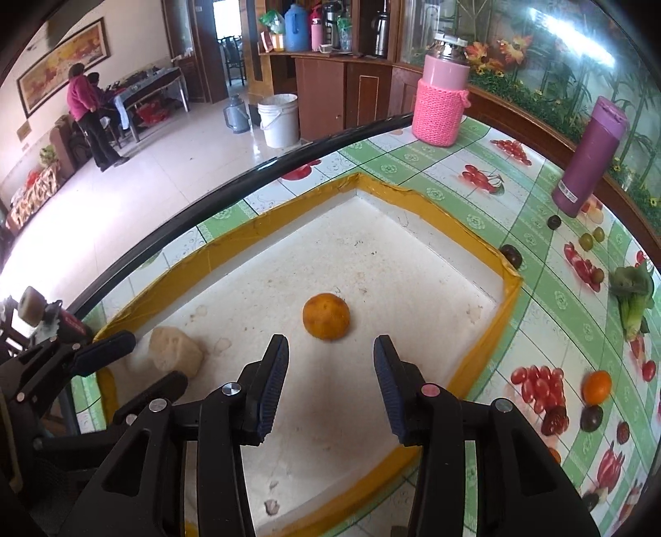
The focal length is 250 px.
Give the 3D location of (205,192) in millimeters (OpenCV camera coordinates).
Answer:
(-803, -546, 1460)

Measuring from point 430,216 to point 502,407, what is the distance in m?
0.171

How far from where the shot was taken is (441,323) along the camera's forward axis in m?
0.181

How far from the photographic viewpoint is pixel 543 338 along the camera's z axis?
16.7cm

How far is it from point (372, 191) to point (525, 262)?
0.185 m

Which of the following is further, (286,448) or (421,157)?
(421,157)

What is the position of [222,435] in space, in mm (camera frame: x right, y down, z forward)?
(-29, 44, 55)

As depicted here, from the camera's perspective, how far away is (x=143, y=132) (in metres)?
2.398

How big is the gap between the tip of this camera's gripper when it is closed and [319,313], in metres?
0.034

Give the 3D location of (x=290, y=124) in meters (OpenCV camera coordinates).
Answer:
(-0.269, -1.072, 1.553)

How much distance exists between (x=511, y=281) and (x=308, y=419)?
17.7cm

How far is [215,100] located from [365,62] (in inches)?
112.84

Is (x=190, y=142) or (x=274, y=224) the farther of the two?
(x=190, y=142)

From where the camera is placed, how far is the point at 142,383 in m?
0.150

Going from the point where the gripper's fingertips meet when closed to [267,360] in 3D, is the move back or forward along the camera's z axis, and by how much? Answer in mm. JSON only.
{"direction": "back", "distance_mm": 33}

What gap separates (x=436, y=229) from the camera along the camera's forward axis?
20.2 cm

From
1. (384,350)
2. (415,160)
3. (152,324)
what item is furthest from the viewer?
(415,160)

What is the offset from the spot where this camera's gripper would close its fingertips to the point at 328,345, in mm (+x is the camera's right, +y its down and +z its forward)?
(-1, 12, 45)

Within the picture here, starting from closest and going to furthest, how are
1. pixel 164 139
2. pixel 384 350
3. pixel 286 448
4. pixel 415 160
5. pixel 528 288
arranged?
pixel 384 350 → pixel 286 448 → pixel 528 288 → pixel 415 160 → pixel 164 139

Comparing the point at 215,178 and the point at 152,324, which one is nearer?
the point at 152,324

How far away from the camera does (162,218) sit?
4.428 feet

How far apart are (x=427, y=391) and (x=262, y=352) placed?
0.417 feet

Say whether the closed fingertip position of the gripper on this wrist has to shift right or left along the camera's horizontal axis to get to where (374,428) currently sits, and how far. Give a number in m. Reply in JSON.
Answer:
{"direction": "right", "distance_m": 0.029}

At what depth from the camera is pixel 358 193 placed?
9.91 inches

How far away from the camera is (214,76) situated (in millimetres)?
2417

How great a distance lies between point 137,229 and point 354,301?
5.654 feet

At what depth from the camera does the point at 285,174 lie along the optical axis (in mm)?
286
